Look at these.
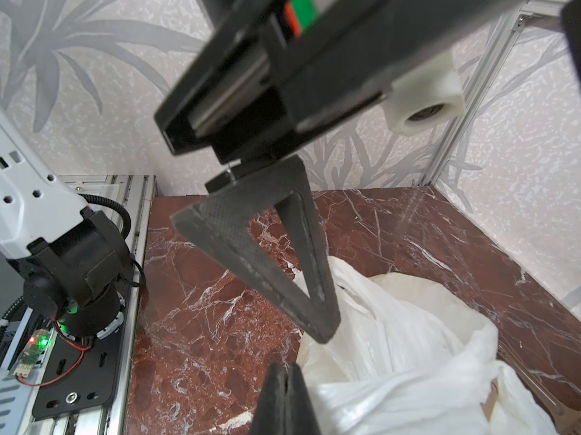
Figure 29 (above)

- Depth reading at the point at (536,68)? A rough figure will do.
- 22 inches
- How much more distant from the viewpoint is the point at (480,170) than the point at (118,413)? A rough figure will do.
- 16 inches
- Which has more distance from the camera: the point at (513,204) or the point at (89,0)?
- the point at (513,204)
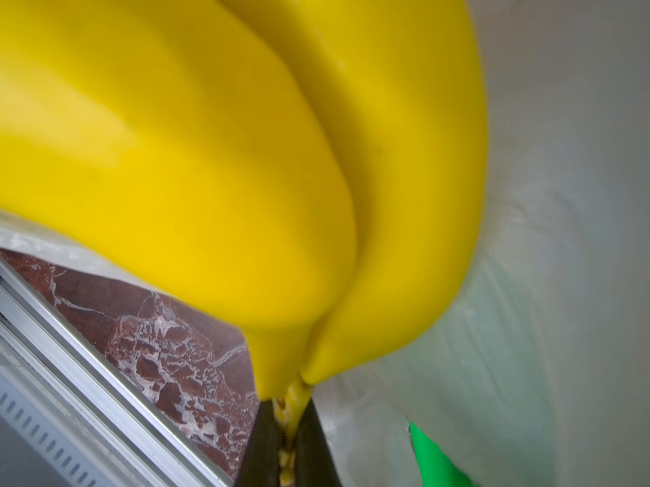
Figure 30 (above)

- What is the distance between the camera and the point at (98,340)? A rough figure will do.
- 10 inches
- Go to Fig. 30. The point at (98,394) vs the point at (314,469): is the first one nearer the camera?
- no
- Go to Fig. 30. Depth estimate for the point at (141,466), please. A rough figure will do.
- 11 inches
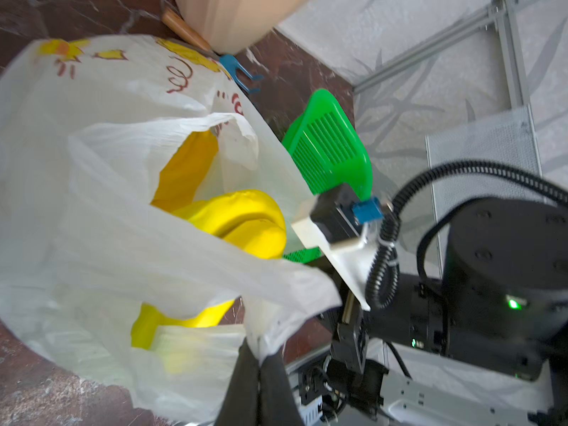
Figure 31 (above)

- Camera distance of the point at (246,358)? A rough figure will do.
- 3 inches
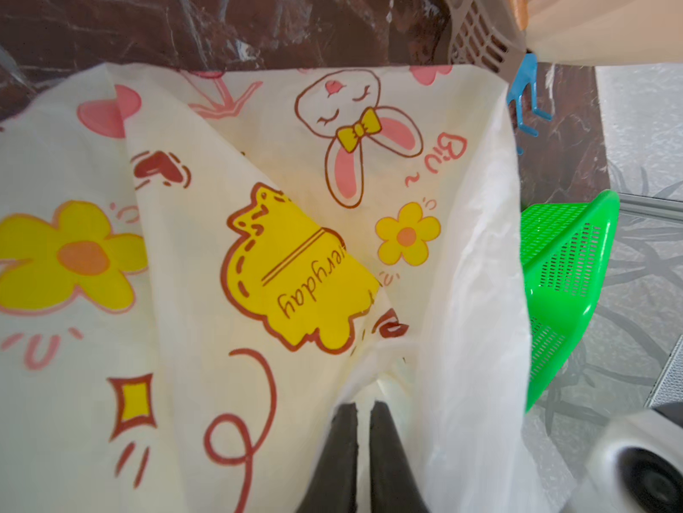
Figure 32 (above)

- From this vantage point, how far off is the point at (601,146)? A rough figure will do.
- 20 inches
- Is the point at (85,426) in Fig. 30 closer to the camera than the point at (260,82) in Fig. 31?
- yes
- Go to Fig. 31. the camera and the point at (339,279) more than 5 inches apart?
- yes
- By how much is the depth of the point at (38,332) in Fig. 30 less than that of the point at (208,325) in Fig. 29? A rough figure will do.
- 4 inches
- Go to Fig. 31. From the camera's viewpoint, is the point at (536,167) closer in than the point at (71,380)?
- no
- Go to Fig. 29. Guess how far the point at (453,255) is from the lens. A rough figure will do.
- 22 inches
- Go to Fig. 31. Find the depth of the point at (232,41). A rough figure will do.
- 16 inches
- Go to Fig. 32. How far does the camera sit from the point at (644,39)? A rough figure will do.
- 9 inches
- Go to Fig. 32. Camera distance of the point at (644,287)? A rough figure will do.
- 23 inches
